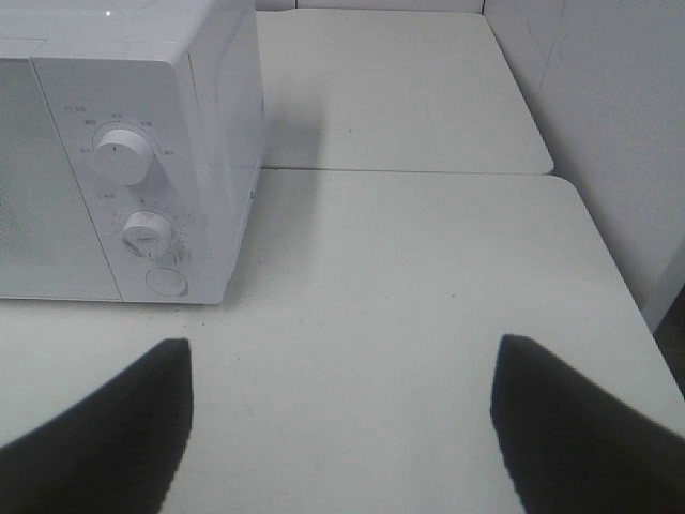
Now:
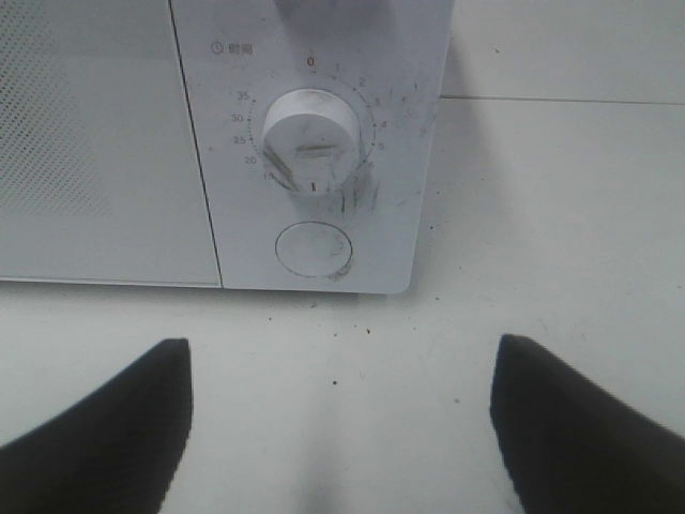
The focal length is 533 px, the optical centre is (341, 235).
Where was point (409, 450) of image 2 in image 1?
[206, 381]
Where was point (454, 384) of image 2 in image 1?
[240, 350]
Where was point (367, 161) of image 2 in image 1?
[180, 240]
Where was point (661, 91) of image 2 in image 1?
[452, 160]
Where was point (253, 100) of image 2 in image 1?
[119, 215]
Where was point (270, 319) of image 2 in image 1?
[150, 318]
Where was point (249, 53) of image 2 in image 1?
[114, 197]
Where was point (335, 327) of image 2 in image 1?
[186, 322]
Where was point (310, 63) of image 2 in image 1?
[142, 202]
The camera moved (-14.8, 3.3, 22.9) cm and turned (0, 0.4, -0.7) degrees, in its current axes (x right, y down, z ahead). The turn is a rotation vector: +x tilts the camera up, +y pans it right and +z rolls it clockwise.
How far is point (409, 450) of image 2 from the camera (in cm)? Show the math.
Match in image 1: (206, 381)
Lens distortion: small
Without the rotation = (206, 381) rotated by (0, -0.4, 0.7) degrees = (200, 380)
Parallax in x = 200 − 409 = -209 px
Pixels from centre = 200 − 341 = -141 px
Depth = (focal length × move right − pixels from centre × move ahead) ÷ parallax = (533 × (-14.8) − (-141) × 22.9) ÷ (-209) = (-7888.4 − (-3228.9)) ÷ (-209) = -4659.5 ÷ (-209) = 22.3 cm
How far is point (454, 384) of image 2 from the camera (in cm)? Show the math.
Match in image 1: (240, 350)
Lens distortion: small
Without the rotation = (240, 350) rotated by (0, -0.4, 0.7) degrees = (235, 349)
Parallax in x = 235 − 454 = -219 px
Pixels from centre = 235 − 341 = -106 px
Depth = (focal length × move right − pixels from centre × move ahead) ÷ parallax = (533 × (-14.8) − (-106) × 22.9) ÷ (-219) = (-7888.4 − (-2427.4)) ÷ (-219) = -5461 ÷ (-219) = 24.9 cm
